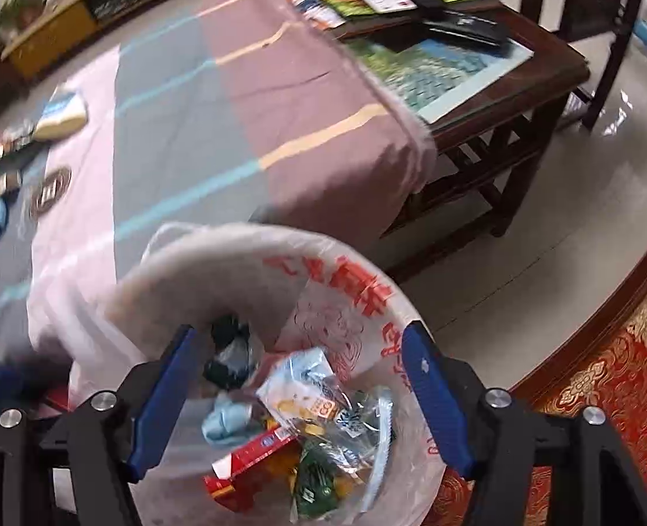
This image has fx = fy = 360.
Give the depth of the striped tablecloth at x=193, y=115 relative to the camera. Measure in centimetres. ~34.6 centimetres
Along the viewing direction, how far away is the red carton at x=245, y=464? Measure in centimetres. ~26.9 centimetres
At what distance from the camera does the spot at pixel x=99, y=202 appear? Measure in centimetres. ~31.8 centimetres
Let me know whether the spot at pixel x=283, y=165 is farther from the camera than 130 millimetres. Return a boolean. true
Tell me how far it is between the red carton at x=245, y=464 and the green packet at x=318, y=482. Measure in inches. ~2.6 inches
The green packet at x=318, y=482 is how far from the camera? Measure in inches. ~10.8 inches
